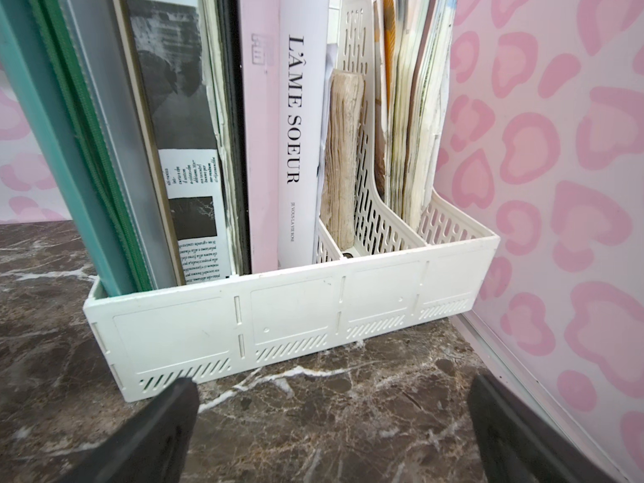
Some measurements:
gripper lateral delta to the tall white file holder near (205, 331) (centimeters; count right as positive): -8.8
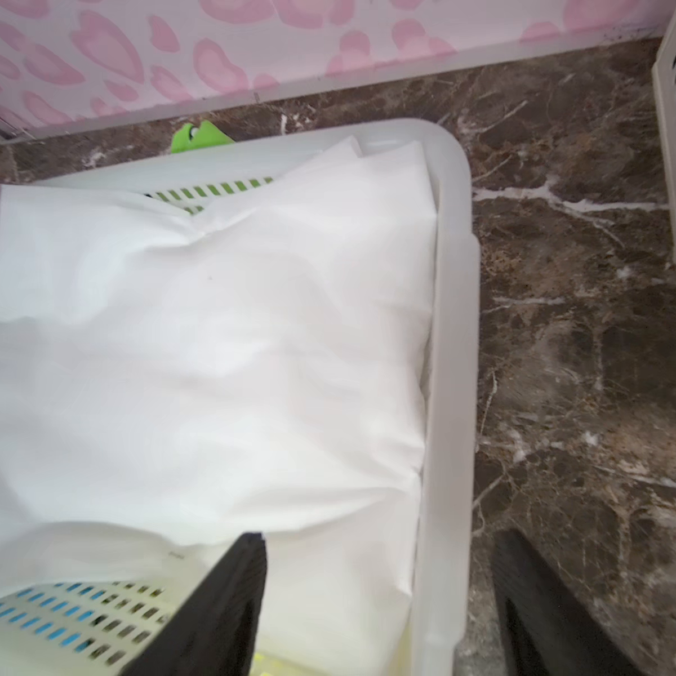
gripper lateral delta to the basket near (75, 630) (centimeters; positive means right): -15.5
